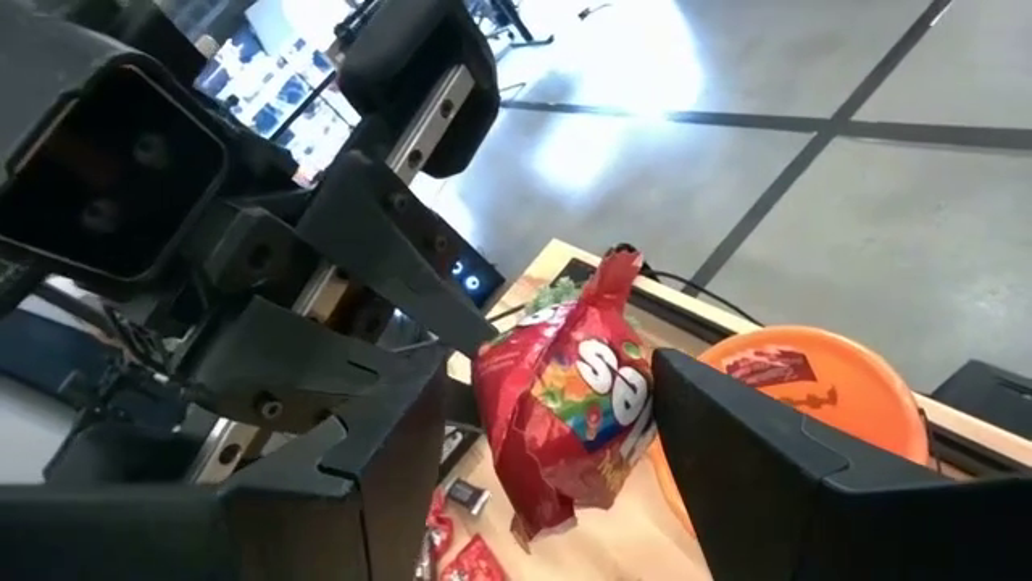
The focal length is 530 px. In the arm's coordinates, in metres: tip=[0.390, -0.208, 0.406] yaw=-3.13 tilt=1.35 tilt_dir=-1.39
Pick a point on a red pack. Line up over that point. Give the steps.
Red pack: at (560, 372)
Going straight down, the gripper lands at: (564, 376)
Error right in the picture ≈ 0.003 m
Error up in the picture ≈ -0.005 m
Picture right, in the arm's axes = (cos(yaw), sin(yaw)) = (cos(-3.13), sin(-3.13)) = (-1.000, -0.012)
Picture up, in the arm's axes = (-sin(yaw), cos(yaw)) = (0.012, -1.000)
Move = error right × picture right + error up × picture up = 0.003 × (-1.000, -0.012) + (-0.005) × (0.012, -1.000) = (-0.003, 0.005) m
Goal = tip + move = (0.390, -0.208) + (-0.003, 0.005) = (0.387, -0.203) m
Length of the move = √((-0.003)² + 0.005²) = 0.006 m
Lined up already (within 0.02 m)? 0.006 < 0.02, so yes
